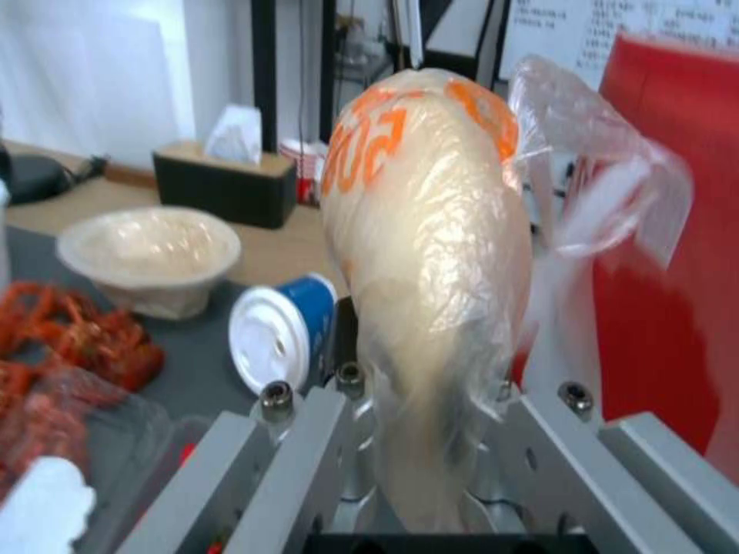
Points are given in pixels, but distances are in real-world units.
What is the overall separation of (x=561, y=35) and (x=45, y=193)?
7.818ft

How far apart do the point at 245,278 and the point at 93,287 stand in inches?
7.55

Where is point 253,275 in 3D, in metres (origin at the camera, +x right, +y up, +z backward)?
(-0.176, 0.005, -0.559)

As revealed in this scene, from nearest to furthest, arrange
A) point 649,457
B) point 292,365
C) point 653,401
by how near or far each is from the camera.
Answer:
1. point 649,457
2. point 653,401
3. point 292,365

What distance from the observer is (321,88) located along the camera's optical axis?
1286 millimetres

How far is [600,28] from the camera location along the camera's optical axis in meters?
2.066

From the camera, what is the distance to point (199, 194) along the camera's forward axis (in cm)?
64.8

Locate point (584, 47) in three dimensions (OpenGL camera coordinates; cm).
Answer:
(122.1, 99.6, -211.0)

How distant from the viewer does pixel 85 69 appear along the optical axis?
0.714 m

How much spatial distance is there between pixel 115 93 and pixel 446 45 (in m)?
2.153

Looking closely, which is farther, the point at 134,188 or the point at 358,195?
the point at 134,188

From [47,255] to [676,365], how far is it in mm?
702

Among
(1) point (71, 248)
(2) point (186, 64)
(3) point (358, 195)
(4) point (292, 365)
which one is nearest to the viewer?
(3) point (358, 195)

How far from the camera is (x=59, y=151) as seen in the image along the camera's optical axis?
0.788m

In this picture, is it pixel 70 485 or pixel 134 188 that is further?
pixel 134 188

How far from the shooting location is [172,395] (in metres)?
0.379

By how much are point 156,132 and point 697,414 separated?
0.812 m

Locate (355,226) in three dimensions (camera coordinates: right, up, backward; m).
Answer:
(-0.004, 0.011, -0.106)

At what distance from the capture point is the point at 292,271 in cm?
57.6

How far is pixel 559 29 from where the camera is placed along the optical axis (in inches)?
82.11

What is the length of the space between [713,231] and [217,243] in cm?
48.1

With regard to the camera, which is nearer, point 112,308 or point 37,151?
point 112,308

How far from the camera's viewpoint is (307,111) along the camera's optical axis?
1.227 m
